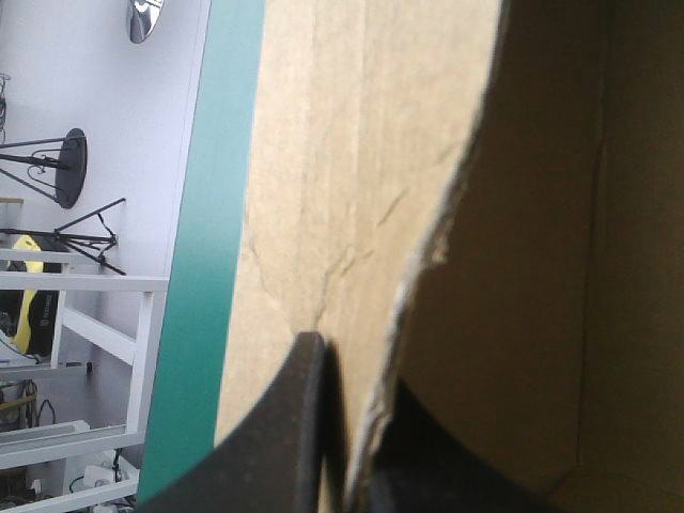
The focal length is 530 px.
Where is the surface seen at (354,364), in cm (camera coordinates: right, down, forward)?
(0.3, 2.3, 9.1)

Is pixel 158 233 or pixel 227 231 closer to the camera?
pixel 227 231

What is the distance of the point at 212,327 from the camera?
41.5 cm

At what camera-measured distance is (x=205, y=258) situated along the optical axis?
42.6cm

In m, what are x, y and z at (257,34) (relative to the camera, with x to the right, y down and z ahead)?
(-0.060, -0.146, 0.397)

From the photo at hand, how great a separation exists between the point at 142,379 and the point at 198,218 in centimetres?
138.5

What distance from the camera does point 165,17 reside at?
2151 mm

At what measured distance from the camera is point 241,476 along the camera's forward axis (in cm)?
6.5

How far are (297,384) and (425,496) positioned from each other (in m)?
0.035

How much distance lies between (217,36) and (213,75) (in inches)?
1.22

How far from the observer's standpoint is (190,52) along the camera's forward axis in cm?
200.6

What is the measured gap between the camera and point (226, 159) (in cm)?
41.5

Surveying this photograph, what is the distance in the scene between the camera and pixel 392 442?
0.074 meters

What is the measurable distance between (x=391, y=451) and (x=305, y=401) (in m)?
0.019

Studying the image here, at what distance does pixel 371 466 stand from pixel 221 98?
392 mm

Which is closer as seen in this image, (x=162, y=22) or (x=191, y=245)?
(x=191, y=245)

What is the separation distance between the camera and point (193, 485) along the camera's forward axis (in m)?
0.063

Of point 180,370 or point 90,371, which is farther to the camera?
point 90,371

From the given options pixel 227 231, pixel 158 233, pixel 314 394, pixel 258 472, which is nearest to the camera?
pixel 258 472

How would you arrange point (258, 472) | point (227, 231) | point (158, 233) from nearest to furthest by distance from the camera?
point (258, 472)
point (227, 231)
point (158, 233)

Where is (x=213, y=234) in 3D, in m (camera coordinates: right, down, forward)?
(-0.099, 0.003, 0.420)

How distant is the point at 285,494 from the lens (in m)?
0.061

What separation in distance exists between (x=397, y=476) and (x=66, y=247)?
103.51 inches
